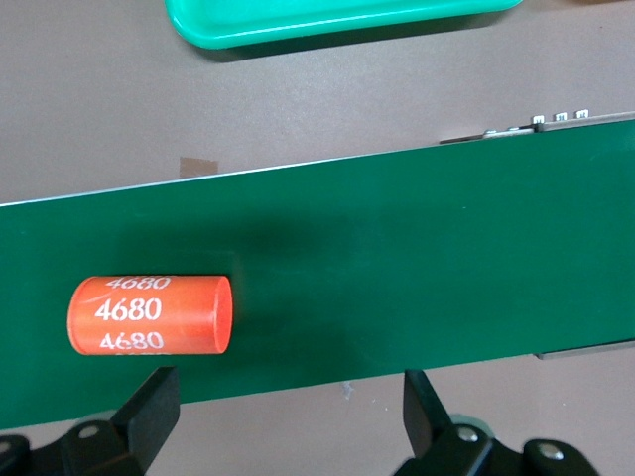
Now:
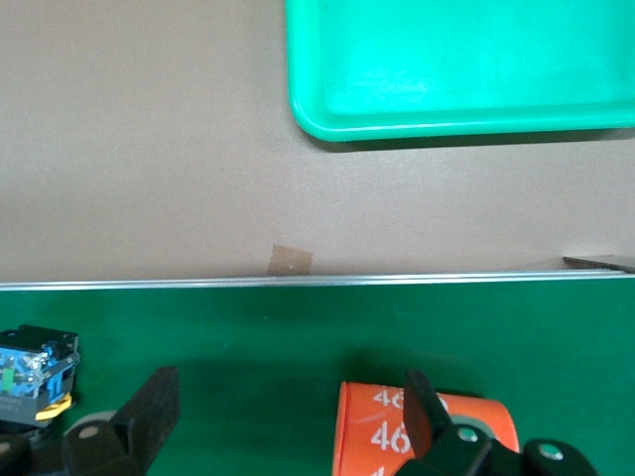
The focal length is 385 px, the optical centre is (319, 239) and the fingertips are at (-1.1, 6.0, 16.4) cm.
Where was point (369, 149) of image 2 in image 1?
[256, 56]
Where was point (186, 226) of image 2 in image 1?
[93, 149]
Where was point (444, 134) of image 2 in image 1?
[319, 32]
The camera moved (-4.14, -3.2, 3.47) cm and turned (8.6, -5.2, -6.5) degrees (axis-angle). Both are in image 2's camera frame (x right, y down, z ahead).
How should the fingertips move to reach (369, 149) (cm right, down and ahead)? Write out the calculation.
Same point in image 1: (256, 56)
Lens distortion: small
Corrected for the turn = (256, 56) rotated by (-8.6, 5.2, 6.5) degrees = (311, 120)
Shift in x = 311 − 369 = -58 px
Pixels from centre = 311 − 319 = -8 px
Depth = (focal length × move right − pixels from centre × move ahead) / shift = (385 × (-4.14) − (-8) × 3.47) / (-58) = (-1593.9 − (-27.76)) / (-58) = -1566.14 / (-58) = 27.0 cm
Right of the camera = (x − centre x) × depth / focal length = (369 − 319) × 27.0 / 385 = 3.5 cm
Down from the camera = (y − centre y) × depth / focal length = (149 − 239) × 27.0 / 385 = -6.3 cm
From the fingertips = (right, down, depth) − fingertips = (3.5, -6.3, 27.0) − (-1.1, 6.0, 16.4) = (4.6, -12.3, 10.6) cm
Would the fingertips close on that exact spot? no
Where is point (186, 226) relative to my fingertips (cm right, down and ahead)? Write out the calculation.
Same point in image 1: (93, 149)
Lens distortion: small
Corrected for the turn = (93, 149) rotated by (-8.6, 5.2, 6.5) degrees = (150, 190)
Shift in x = 150 − 186 = -36 px
Pixels from centre = 150 − 319 = -169 px
Depth = (focal length × move right − pixels from centre × move ahead) / shift = (385 × (-4.14) − (-169) × 3.47) / (-36) = (-1593.9 − (-586.43)) / (-36) = -1007.47 / (-36) = 28.0 cm
Right of the camera = (x − centre x) × depth / focal length = (186 − 319) × 28.0 / 385 = -9.7 cm
Down from the camera = (y − centre y) × depth / focal length = (226 − 239) × 28.0 / 385 = -0.9 cm
From the fingertips = (right, down, depth) − fingertips = (-9.7, -0.9, 28.0) − (-1.1, 6.0, 16.4) = (-8.6, -6.9, 11.6) cm
Would the fingertips close on that exact spot? no
